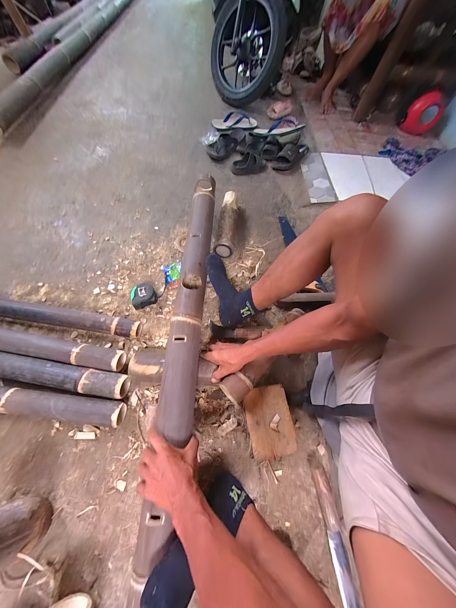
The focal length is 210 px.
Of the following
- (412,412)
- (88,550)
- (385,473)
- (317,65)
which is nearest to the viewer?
(412,412)

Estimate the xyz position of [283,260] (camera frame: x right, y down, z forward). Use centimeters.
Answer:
(13.4, -10.5, 49.4)

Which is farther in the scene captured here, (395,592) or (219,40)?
(219,40)

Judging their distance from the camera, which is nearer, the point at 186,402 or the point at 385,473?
the point at 385,473

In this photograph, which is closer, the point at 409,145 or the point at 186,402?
the point at 186,402

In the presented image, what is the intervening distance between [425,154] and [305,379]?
1324mm

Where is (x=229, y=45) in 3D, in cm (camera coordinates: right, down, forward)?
(0.8, -143.3, 114.0)

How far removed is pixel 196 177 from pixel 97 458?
143.3cm

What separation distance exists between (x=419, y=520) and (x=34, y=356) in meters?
0.842

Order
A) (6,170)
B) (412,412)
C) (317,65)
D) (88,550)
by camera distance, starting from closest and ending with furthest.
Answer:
(412,412)
(88,550)
(6,170)
(317,65)

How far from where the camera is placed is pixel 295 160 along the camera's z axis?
1.041m

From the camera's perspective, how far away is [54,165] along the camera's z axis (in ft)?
3.355

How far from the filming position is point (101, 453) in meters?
0.509

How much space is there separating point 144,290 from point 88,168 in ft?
2.815

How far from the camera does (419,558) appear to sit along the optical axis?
0.240 m

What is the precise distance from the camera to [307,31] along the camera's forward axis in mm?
1259

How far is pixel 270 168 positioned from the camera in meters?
1.043

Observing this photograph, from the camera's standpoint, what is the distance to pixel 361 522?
290 mm

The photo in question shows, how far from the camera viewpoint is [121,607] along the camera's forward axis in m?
0.405

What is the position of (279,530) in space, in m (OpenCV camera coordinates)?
(0.123, 0.535, 0.485)

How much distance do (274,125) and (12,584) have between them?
68.93 inches

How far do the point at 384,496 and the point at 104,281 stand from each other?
875 millimetres

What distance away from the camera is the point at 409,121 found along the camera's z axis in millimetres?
1166
